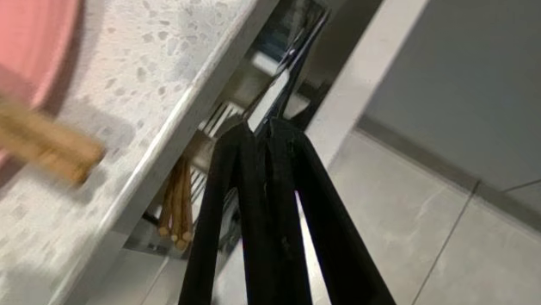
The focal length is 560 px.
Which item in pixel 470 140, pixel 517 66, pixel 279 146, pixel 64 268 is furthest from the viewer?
pixel 470 140

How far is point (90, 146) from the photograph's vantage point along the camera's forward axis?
6.38 inches

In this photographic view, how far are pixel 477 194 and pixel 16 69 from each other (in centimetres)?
96.4

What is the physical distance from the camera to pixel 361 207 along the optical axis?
3.354ft

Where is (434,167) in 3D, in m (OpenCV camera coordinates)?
(0.289, 0.028, 1.027)

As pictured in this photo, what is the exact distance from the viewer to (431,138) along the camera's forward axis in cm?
92.9

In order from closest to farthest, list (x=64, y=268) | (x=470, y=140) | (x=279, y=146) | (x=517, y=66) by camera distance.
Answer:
(x=279, y=146) → (x=64, y=268) → (x=517, y=66) → (x=470, y=140)

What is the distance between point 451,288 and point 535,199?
205 mm

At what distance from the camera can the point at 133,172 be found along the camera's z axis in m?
0.191

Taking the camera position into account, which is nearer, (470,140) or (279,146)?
(279,146)

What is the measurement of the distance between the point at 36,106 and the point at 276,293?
0.384ft

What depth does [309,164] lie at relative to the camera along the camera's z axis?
11.9 cm

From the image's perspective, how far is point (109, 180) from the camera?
19.1 centimetres

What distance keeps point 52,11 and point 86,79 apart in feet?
0.090

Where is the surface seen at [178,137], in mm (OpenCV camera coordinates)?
(-35, -6, 209)

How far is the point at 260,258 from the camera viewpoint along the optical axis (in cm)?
9.9

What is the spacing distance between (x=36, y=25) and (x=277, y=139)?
0.112 meters

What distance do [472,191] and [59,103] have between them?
0.944 metres

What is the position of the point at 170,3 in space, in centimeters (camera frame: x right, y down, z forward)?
(-3.9, -5.7, 21.0)

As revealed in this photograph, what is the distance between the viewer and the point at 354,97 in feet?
0.890

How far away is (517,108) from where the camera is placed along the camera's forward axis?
0.702 m

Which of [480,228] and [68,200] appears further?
[480,228]
